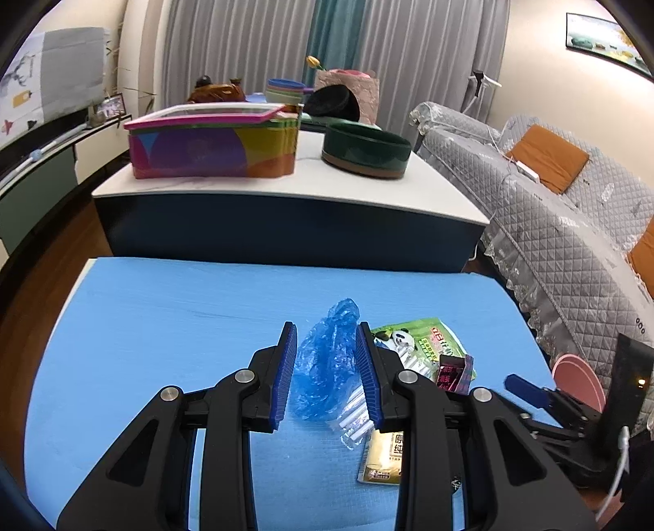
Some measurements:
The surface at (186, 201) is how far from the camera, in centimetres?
That's 26.3 centimetres.
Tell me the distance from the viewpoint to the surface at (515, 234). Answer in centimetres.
Around 74.9 centimetres.
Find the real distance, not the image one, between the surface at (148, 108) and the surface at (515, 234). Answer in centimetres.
It's about 212.6 centimetres.
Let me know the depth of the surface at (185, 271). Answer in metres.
The depth is 0.291 metres.
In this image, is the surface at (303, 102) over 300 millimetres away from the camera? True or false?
true
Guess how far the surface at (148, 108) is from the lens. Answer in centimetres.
I'd say 109.2 centimetres.
